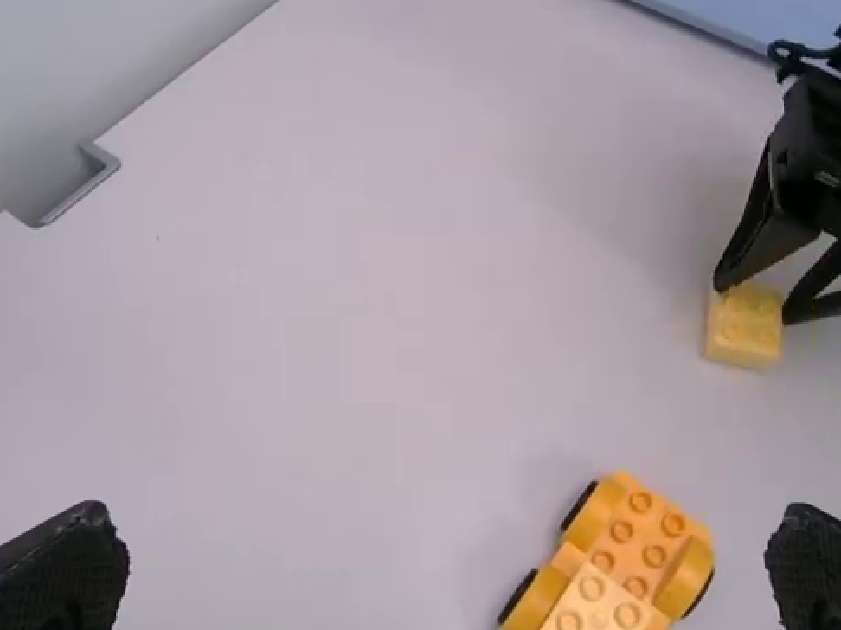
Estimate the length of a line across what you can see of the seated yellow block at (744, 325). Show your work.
Physical span ≈ 3.7 cm
Endpoints: (708, 325), (781, 325)
Apparent span = 781 − 708 = 73 px
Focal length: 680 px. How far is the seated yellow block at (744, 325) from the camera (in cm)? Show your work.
Depth = focal length × physical span / apparent span = 680 × 3.7 / 73 = 34.5 cm
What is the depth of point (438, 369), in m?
0.35
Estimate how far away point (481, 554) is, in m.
0.30
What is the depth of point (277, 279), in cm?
37.6
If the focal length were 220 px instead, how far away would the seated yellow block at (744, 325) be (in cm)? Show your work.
Depth = focal length × physical span / apparent span = 220 × 3.7 / 73 = 11.2 cm
